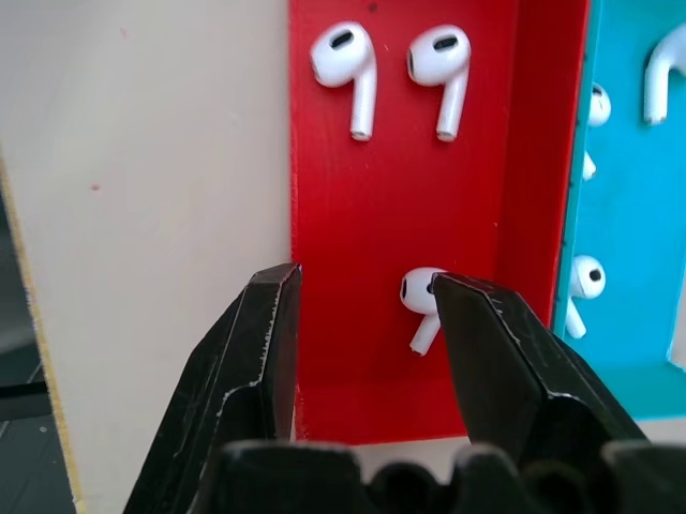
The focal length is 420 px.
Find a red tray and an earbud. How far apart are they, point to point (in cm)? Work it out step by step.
Red tray: at (403, 200), depth ≈ 13.7 cm
Earbud: at (440, 54), depth ≈ 11.8 cm
Offset in the image plane ≈ 4.0 cm
Depth offset = 13.7 - 11.8 = 1.9 cm
Total distance = √(offset in the image plane² + depth offset²) = √(4.0² + 1.9²) = 4.4 cm
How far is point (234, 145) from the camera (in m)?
0.128
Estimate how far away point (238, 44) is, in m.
0.123
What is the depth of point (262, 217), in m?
0.134
